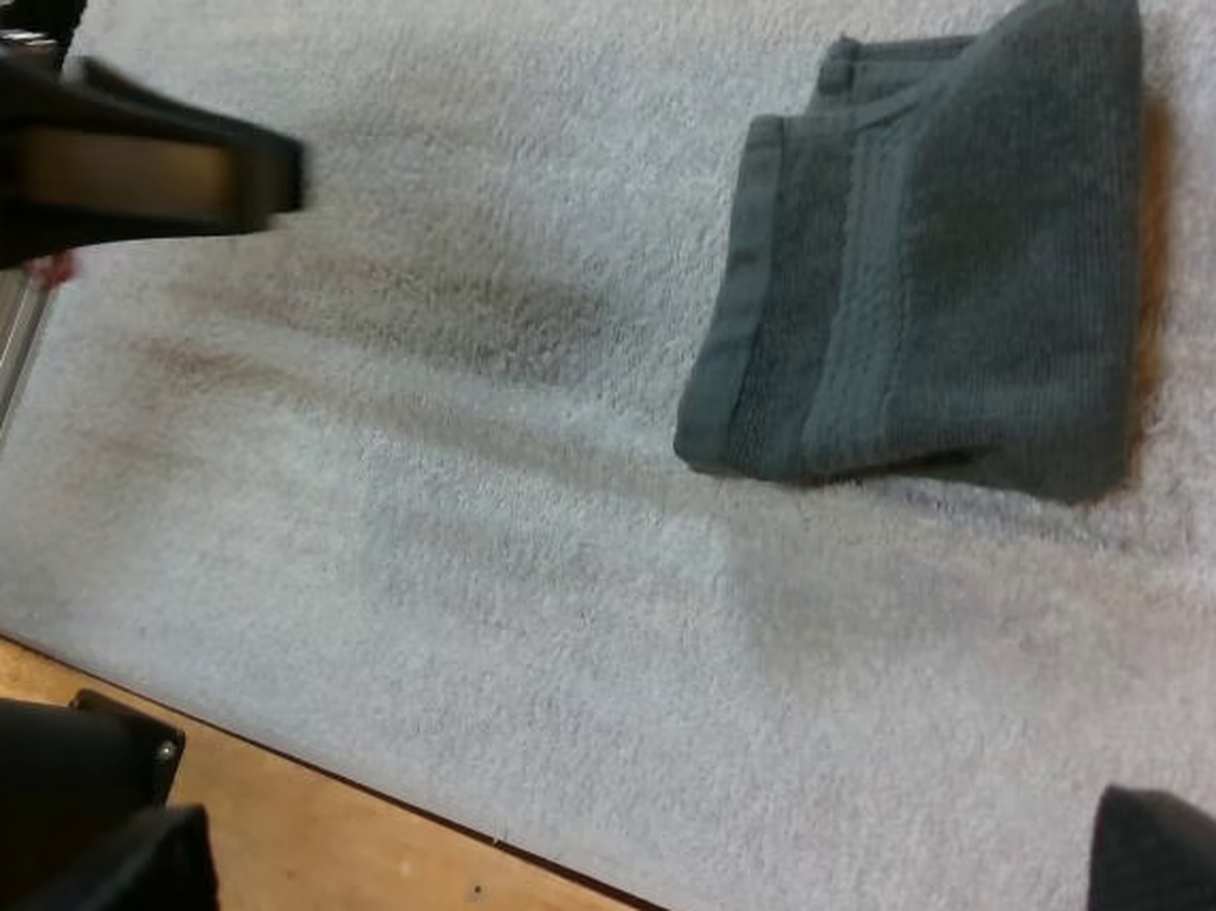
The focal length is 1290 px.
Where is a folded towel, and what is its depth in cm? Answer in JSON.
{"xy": [944, 279], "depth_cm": 39.9}
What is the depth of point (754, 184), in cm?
43.9
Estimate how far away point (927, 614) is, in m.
0.412
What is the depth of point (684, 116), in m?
0.505
